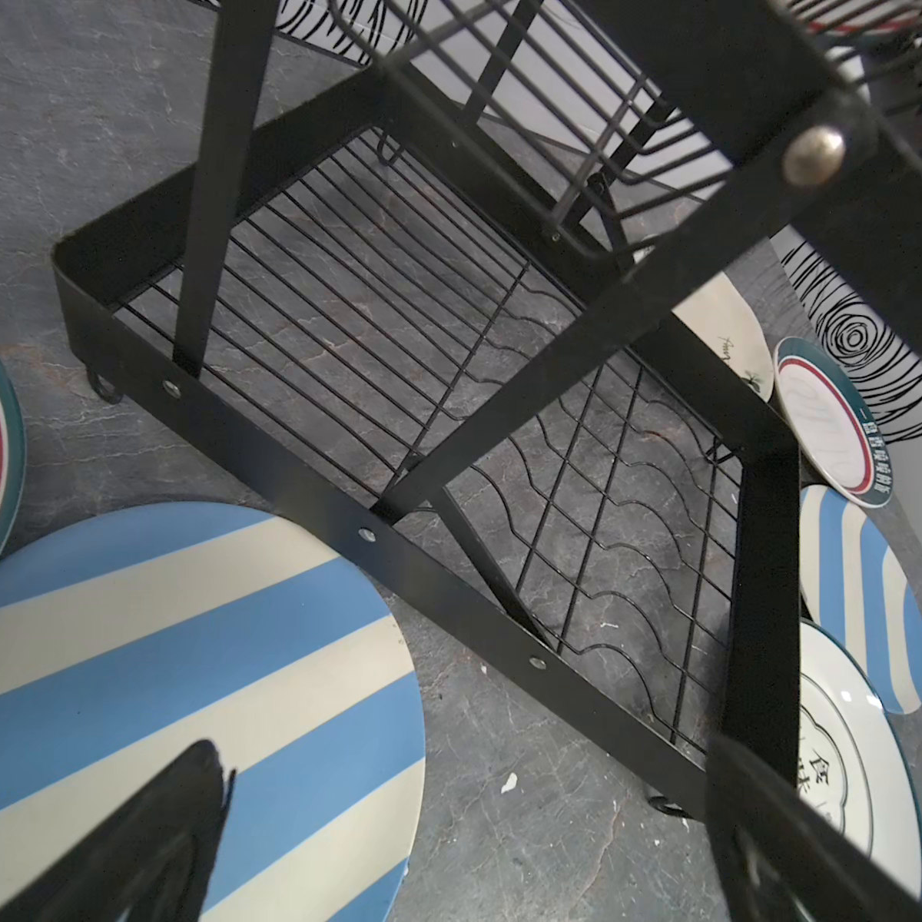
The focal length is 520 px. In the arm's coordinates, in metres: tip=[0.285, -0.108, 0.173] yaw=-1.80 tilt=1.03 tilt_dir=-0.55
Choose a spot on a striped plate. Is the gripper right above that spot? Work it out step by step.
Striped plate: pixel (172, 625)
Where the gripper would land: (281, 763)
Offset right in the image ≈ -0.054 m
Offset up in the image ≈ 0.050 m
Image right, in the arm's axes = (cos(yaw), sin(yaw)) = (cos(-1.80), sin(-1.80)) = (-0.227, -0.974)
Image up, in the arm's axes = (-sin(yaw), cos(yaw)) = (0.974, -0.227)
Move = offset right · image right + offset up · image up = -0.054 · (-0.227, -0.974) + 0.050 · (0.974, -0.227) = (0.061, 0.041) m
Target = tip + move = (0.285, -0.108) + (0.061, 0.041) = (0.346, -0.067) m
Distance to move = √(0.061² + 0.041²) = 0.073 m
Lined up (within 0.02 m)? 0.073 ≥ 0.02, so no
